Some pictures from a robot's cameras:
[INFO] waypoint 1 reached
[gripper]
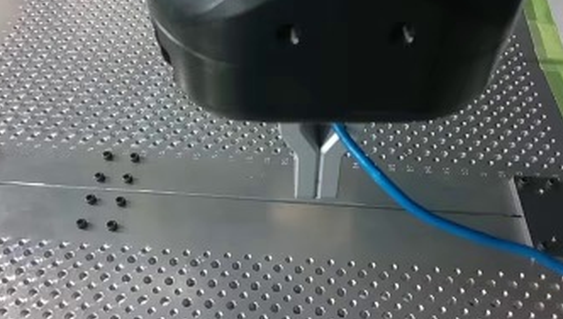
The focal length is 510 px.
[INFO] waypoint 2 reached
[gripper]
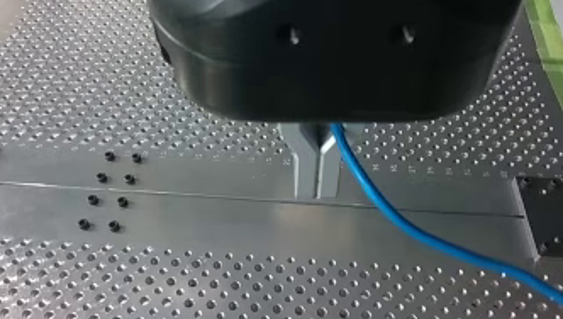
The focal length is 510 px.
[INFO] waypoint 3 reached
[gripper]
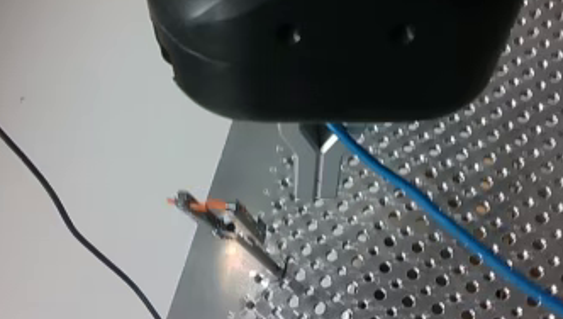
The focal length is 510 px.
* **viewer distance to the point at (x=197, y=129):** 1.166 m
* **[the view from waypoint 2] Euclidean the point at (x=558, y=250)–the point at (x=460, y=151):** 0.146 m
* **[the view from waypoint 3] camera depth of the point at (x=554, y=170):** 0.382 m
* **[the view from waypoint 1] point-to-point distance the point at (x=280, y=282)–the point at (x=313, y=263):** 0.037 m
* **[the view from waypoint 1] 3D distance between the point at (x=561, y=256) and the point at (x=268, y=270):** 0.284 m
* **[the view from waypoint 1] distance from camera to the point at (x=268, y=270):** 0.488 m
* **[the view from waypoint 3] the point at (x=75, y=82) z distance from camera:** 1.280 m
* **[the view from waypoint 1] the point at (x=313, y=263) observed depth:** 0.494 m
